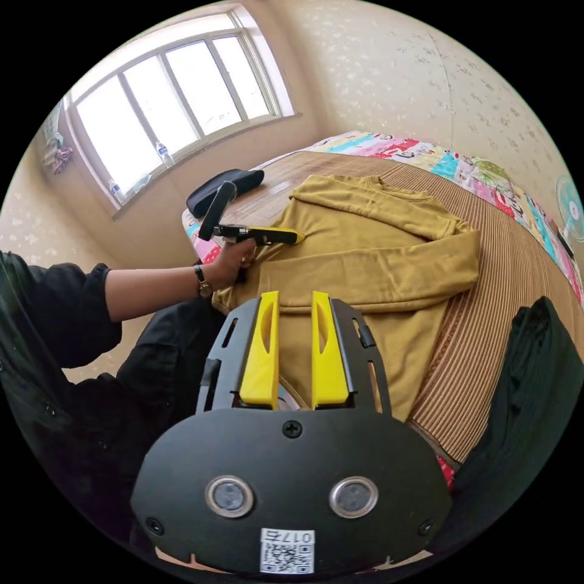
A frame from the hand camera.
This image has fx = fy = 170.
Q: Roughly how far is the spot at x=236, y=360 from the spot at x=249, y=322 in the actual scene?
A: approx. 0.025 meters
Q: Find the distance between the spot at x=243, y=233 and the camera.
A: approx. 0.324 meters
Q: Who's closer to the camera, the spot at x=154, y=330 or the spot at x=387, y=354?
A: the spot at x=387, y=354
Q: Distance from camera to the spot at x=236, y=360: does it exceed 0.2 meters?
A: nope
